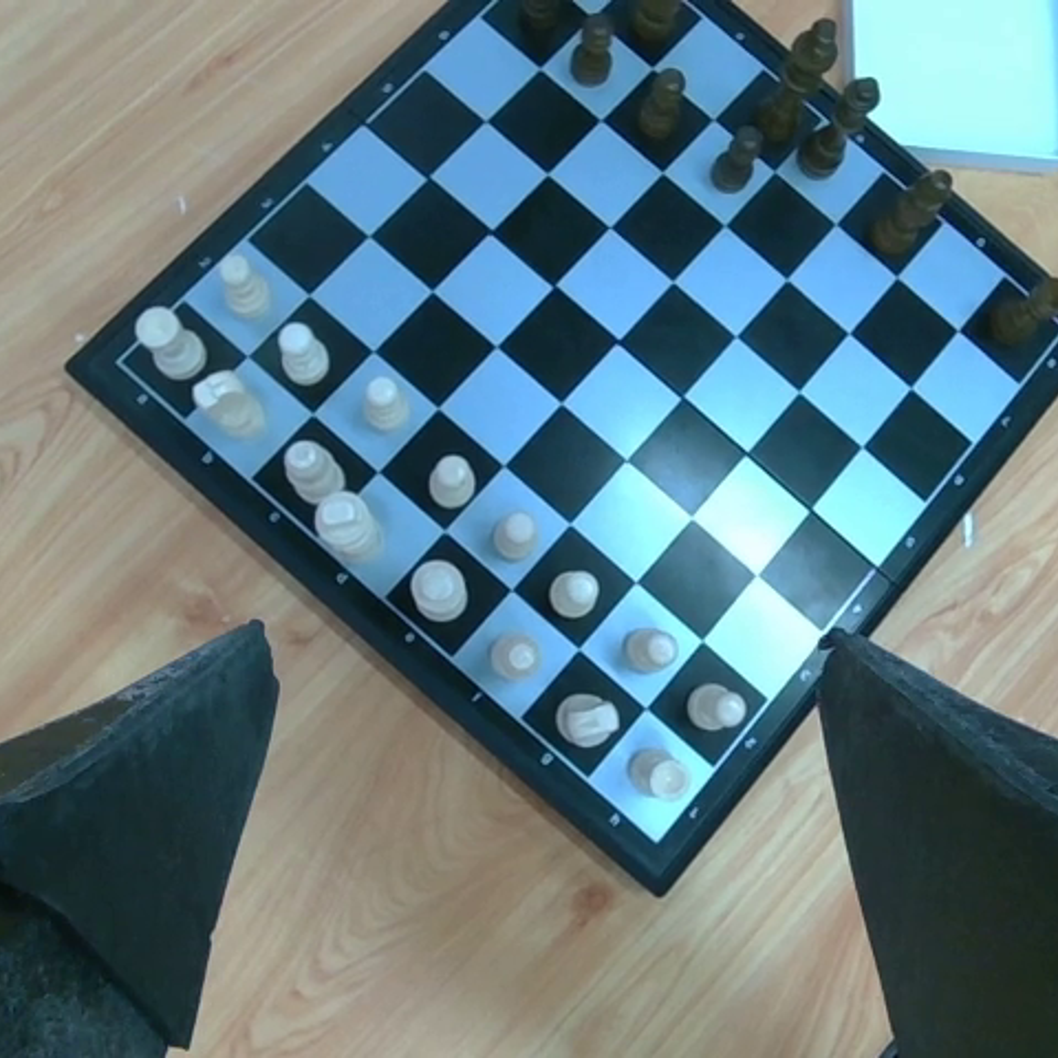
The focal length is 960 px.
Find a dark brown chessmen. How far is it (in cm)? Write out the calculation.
Position in the image: (911, 214)
Edges: (878, 252), (947, 175)
Size in the image = sqrt((947 - 878)^2 + (252 - 175)^2) = 103 px
True size: about 4.0 cm
Depth = focal length * true size / size in the image = 960 * 4.0 / 103 = 37.3 cm
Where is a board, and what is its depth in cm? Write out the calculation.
Position in the image: (715, 386)
Edges: (320, 126), (882, 612)
Size in the image = sqrt((882 - 320)^2 + (612 - 126)^2) = 743 px
True size: about 27.7 cm
Depth = focal length * true size / size in the image = 960 * 27.7 / 743 = 35.8 cm
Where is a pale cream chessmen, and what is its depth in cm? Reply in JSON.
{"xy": [164, 336], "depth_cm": 30.9}
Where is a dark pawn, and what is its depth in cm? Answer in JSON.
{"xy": [735, 159], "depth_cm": 35.2}
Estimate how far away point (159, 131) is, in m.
0.368
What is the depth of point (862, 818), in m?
0.128
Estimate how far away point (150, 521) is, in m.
0.346
